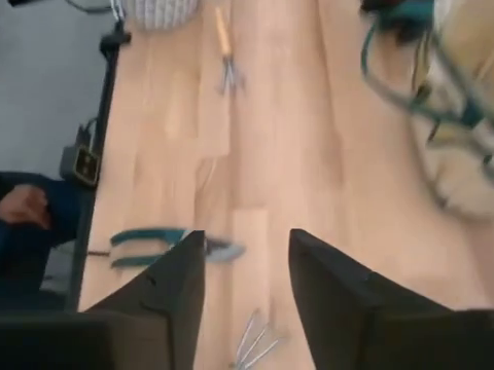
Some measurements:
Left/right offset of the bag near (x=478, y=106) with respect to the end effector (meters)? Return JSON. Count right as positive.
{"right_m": 0.186}
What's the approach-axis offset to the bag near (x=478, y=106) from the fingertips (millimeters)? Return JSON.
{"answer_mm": 159}
